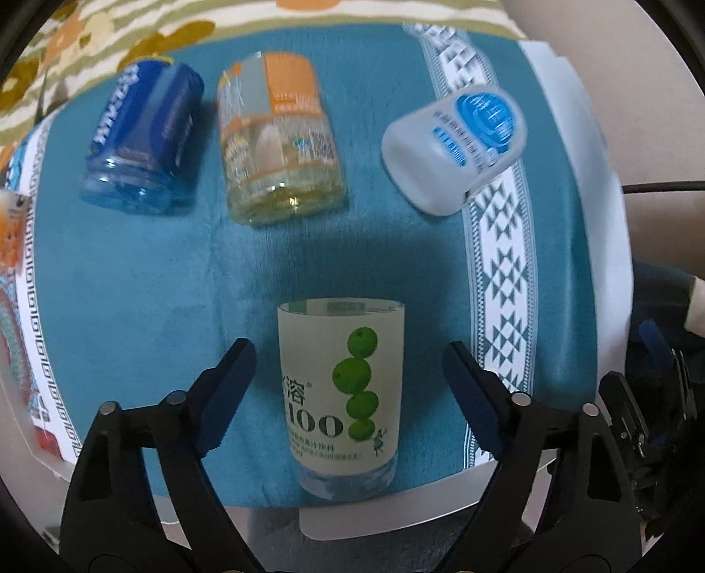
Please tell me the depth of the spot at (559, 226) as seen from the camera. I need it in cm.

18.6

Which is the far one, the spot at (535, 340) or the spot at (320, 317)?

spot at (535, 340)

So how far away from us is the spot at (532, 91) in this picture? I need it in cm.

18.4

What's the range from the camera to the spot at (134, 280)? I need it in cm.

14.3

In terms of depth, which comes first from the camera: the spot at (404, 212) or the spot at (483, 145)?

spot at (483, 145)

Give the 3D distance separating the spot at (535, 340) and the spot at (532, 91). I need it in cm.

24.4

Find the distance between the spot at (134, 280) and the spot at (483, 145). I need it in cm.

22.7

